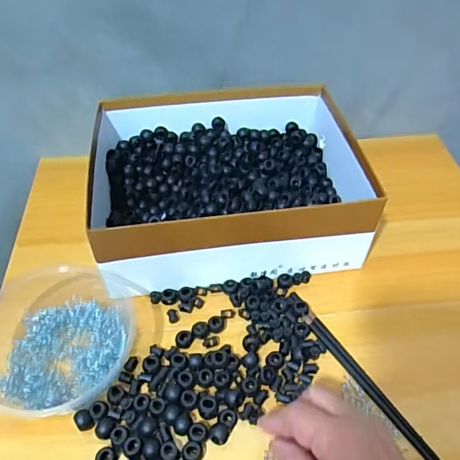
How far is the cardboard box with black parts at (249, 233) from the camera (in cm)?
51.5
